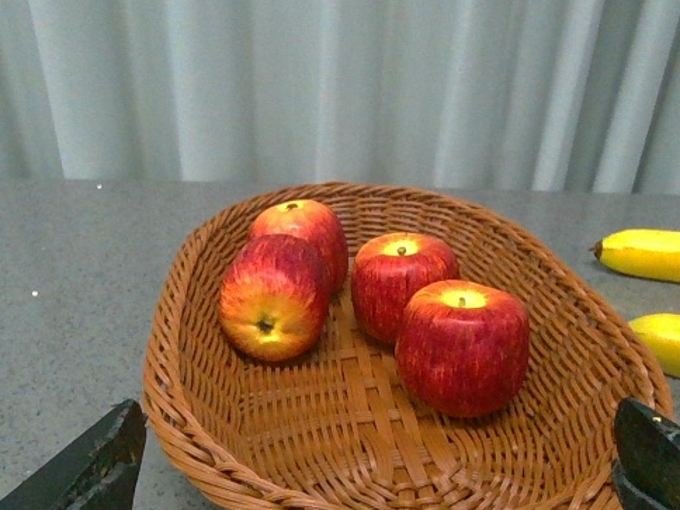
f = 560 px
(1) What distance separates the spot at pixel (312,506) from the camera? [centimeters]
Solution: Approximately 17.6 centimeters.
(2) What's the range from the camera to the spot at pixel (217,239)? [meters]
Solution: 0.370 meters from the camera.
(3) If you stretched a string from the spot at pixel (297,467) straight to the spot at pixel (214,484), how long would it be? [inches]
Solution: Just about 3.4 inches.
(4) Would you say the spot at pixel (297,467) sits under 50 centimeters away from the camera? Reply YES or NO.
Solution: YES
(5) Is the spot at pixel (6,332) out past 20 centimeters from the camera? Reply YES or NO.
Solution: YES
